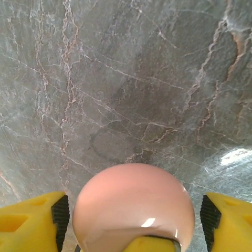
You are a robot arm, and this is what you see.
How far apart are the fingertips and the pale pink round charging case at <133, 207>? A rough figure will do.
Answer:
Around 2 centimetres
